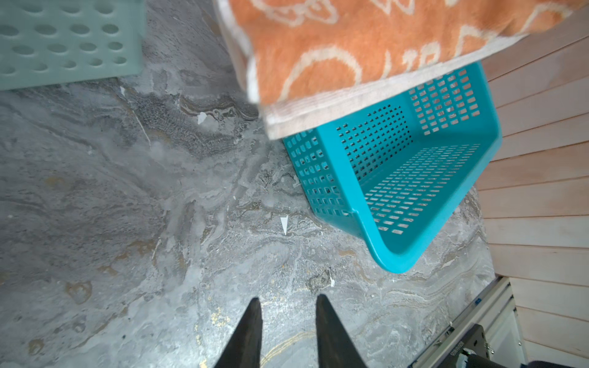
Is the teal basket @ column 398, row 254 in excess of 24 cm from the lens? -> no
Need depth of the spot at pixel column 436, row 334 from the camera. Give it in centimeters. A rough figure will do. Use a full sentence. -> The distance from the camera to the spot at pixel column 436, row 334 is 34 cm.
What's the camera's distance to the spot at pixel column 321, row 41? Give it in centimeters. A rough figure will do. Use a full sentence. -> Relative to the camera, the spot at pixel column 321, row 41 sits at a depth of 9 cm.
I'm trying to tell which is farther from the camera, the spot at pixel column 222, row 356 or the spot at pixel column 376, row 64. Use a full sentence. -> As for the spot at pixel column 222, row 356 and the spot at pixel column 376, row 64, the farther away is the spot at pixel column 376, row 64.
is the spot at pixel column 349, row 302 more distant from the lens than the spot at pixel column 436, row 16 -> yes
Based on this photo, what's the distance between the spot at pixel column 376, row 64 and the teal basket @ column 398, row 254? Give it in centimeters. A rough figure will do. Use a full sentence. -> The spot at pixel column 376, row 64 and the teal basket @ column 398, row 254 sit about 12 cm from each other.
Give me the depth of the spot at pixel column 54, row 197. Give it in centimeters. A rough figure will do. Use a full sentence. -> Seen from the camera, the spot at pixel column 54, row 197 lies at a depth of 14 cm.
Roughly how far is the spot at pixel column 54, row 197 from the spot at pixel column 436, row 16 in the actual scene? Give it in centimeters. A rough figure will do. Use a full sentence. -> The spot at pixel column 54, row 197 and the spot at pixel column 436, row 16 sit about 28 cm from each other.
